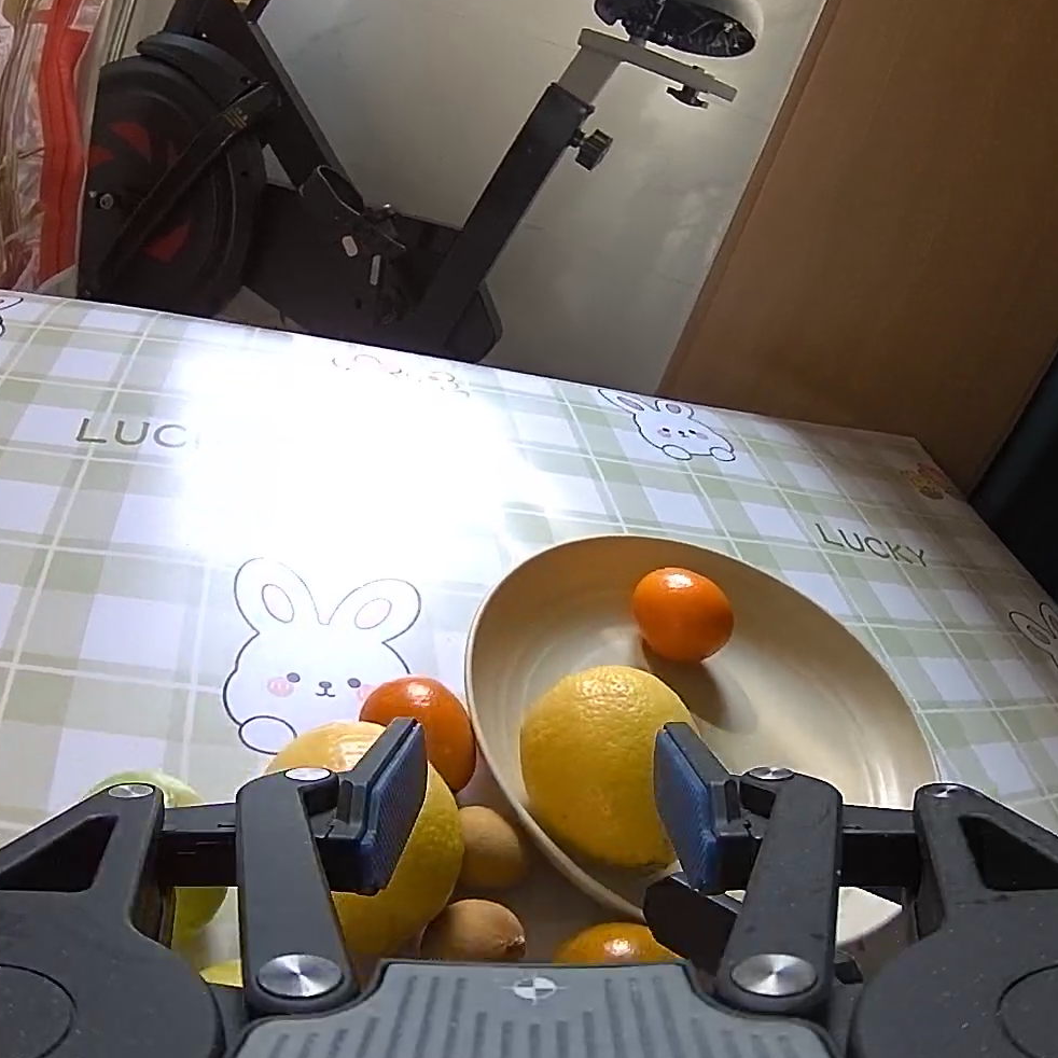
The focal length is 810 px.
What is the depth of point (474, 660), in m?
0.261
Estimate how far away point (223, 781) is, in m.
0.223
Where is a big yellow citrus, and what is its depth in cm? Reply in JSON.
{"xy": [609, 765], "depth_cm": 21.6}
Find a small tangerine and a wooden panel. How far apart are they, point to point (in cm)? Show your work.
Small tangerine: at (681, 616), depth ≈ 30.9 cm
Wooden panel: at (930, 142), depth ≈ 52.2 cm
Offset across the image ≈ 42.8 cm
Depth offset = 52.2 − 30.9 = 21.3 cm
Total distance = √(offset across the image² + depth offset²) = √(42.8² + 21.3²) = 47.8 cm
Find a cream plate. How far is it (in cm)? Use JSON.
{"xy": [809, 680], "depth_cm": 33.4}
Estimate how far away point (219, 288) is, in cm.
109.0
